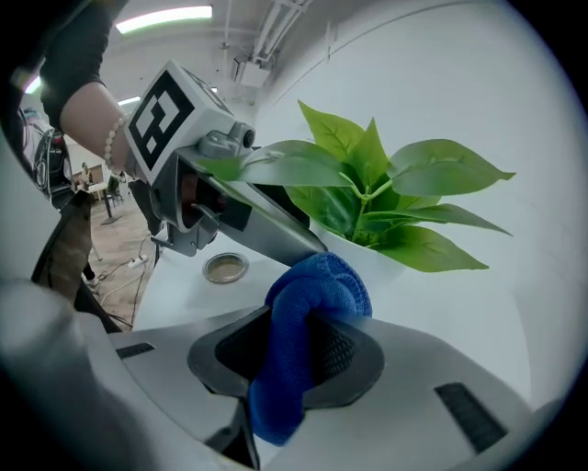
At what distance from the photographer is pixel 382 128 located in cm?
60.8

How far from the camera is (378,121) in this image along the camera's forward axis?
62.0cm

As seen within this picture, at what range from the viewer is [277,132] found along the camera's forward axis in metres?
2.112

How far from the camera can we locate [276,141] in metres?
2.187

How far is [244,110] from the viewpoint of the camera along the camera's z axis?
362.2 cm

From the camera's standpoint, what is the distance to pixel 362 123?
0.722m

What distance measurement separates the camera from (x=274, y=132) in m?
2.222

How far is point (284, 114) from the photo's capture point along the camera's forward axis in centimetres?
176.3

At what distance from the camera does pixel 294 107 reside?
1.481 metres
